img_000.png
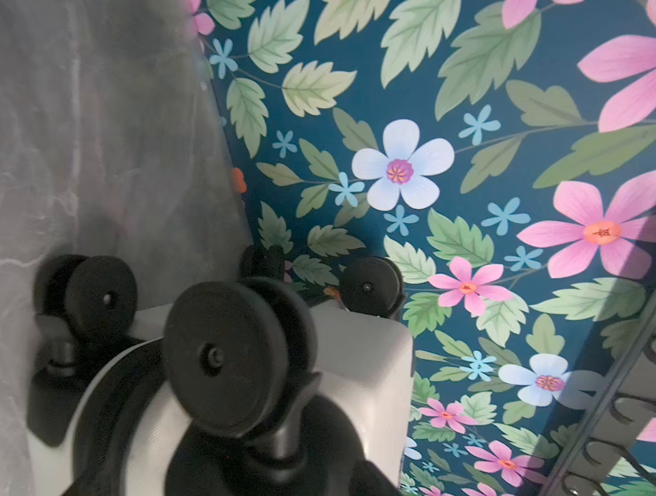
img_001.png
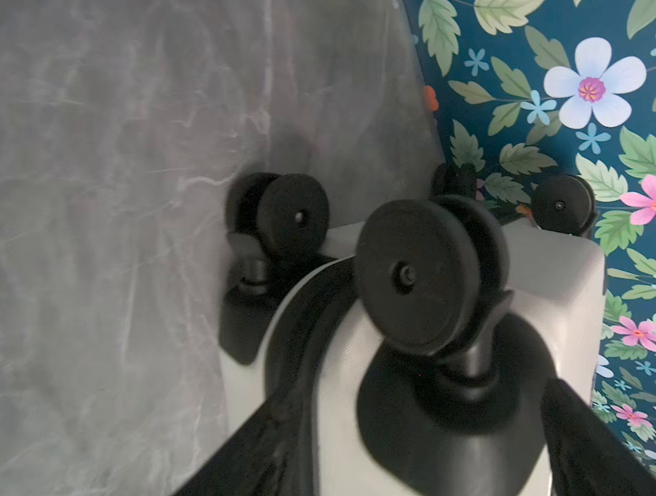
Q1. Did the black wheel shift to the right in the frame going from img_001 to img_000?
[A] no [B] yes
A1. [A]

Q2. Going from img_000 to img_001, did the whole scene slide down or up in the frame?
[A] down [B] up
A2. [B]

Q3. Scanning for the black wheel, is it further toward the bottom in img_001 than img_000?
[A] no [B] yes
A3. [A]

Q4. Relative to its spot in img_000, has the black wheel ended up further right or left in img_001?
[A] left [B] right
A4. [B]

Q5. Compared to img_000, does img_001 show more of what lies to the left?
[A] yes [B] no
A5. [A]

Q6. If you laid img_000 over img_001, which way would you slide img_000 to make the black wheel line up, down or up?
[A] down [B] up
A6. [B]

